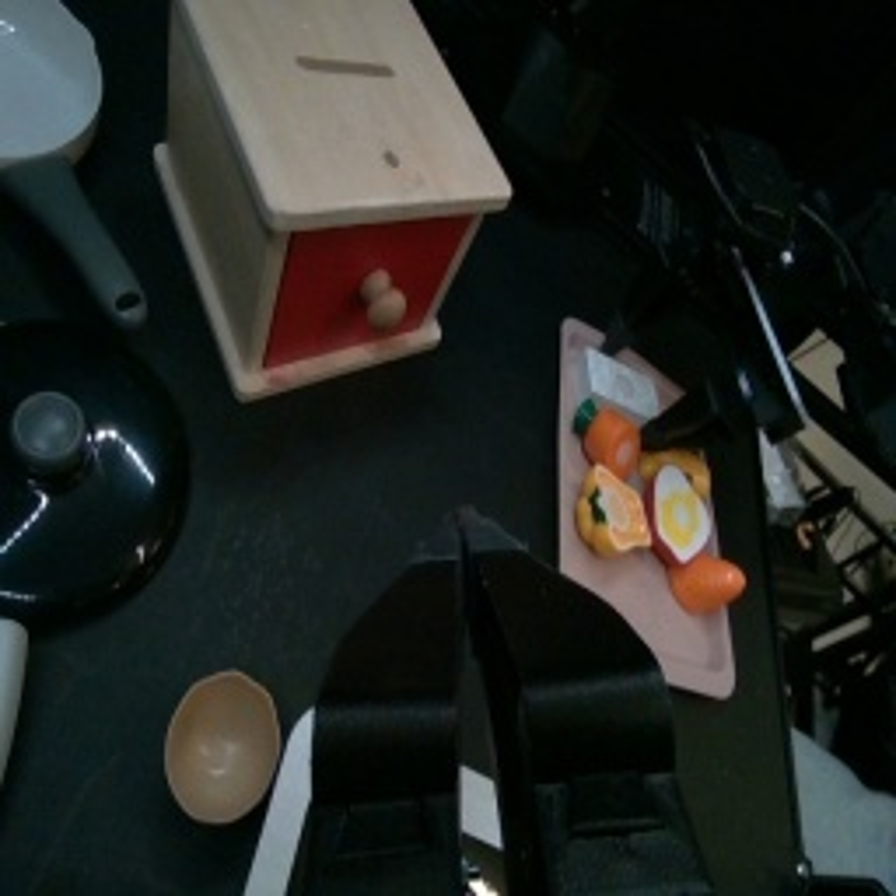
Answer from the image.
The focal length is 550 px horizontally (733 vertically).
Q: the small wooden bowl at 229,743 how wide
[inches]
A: Something like 1.6 in.
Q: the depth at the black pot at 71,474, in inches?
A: Approximately 8.9 in.
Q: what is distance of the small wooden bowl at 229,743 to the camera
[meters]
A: 0.219 m or so.
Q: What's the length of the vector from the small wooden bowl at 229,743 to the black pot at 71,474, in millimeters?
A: Roughly 107 mm in a straight line.
